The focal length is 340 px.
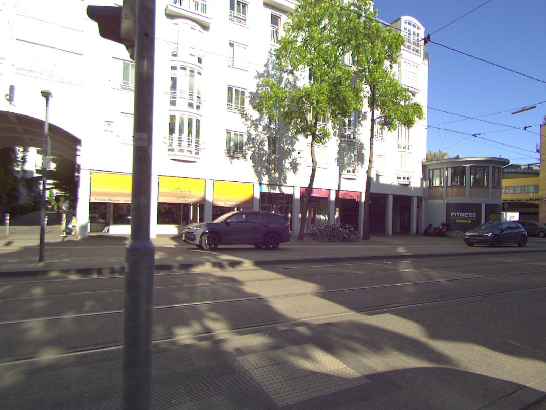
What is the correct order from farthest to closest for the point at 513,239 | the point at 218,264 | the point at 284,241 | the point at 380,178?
the point at 380,178
the point at 513,239
the point at 284,241
the point at 218,264

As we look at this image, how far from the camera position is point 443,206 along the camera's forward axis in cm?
2983

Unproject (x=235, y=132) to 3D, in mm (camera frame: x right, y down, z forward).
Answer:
(-2427, -4540, 21849)

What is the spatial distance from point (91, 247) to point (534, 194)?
218 feet

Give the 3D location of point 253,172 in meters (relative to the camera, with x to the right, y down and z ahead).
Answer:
(-1.29, -2.10, 22.32)

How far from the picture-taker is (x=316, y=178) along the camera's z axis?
25020mm

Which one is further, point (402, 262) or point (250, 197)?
point (250, 197)

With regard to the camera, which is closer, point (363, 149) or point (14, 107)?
point (14, 107)

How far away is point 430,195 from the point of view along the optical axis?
31.0 m

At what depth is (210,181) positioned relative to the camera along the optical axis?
68.3ft

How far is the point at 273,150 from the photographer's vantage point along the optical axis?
76.4 ft

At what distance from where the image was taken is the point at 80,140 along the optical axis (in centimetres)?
1718

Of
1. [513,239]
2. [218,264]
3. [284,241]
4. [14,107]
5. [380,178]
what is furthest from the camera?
[380,178]

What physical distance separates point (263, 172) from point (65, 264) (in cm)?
1556

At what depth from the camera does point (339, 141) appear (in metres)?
26.2

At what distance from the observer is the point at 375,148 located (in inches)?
1114

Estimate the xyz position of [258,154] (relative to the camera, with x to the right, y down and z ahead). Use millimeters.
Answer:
(-986, -3220, 22543)

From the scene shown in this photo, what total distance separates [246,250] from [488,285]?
7901 mm

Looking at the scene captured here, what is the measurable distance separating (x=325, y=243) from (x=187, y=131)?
430 inches

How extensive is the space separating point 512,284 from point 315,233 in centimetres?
1406

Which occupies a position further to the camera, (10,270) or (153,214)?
(153,214)

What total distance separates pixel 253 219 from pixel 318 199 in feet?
48.8

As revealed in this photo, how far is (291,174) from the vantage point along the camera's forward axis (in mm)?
23968
